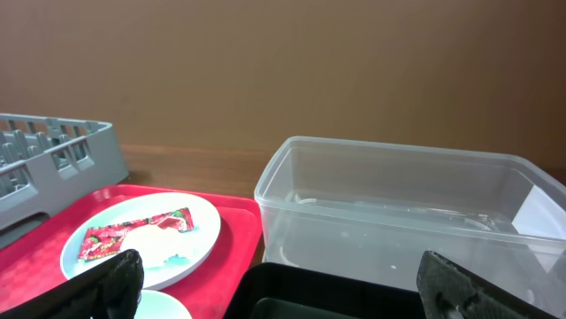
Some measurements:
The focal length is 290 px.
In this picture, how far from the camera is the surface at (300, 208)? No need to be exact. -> That's 28 cm.
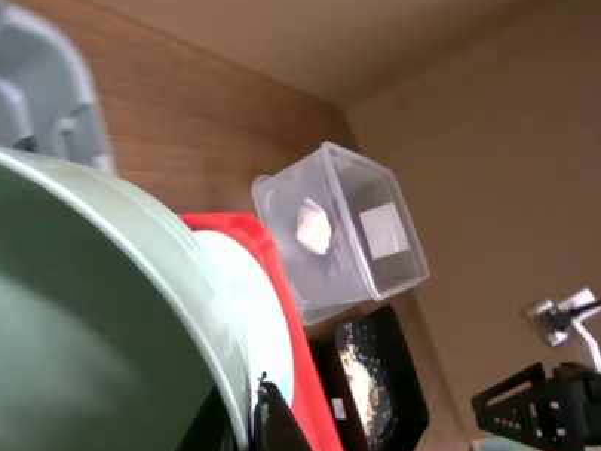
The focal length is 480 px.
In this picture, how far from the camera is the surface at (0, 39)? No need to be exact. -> That's 21 cm.
